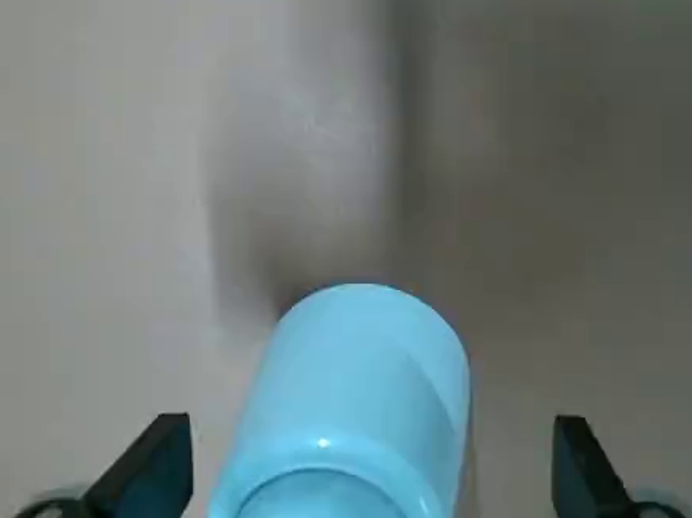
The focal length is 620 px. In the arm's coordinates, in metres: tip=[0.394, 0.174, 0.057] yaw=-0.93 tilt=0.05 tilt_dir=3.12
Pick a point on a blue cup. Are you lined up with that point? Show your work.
Blue cup: at (343, 451)
Spot straight below the gripper: (376, 429)
Error right in the picture ~ -0.004 m
Error up in the picture ~ 0.008 m (as if seen from straight overhead; perspective puts the point's pixel below the landing spot)
Picture right, in the arm's axes = (cos(yaw), sin(yaw)) = (cos(-0.93), sin(-0.93)) = (0.598, -0.802)
Picture up, in the arm's axes = (-sin(yaw), cos(yaw)) = (0.802, 0.598)
Move = error right * picture right + error up * picture up = -0.004 * (0.598, -0.802) + 0.008 * (0.802, 0.598) = (0.004, 0.008) m
Goal = tip + move = (0.394, 0.174) + (0.004, 0.008) = (0.398, 0.182) m
Length of the move = sqrt(0.004**2 + 0.008**2) = 0.009 m
Lined up (within 0.02 m)? 0.009 < 0.02, so yes
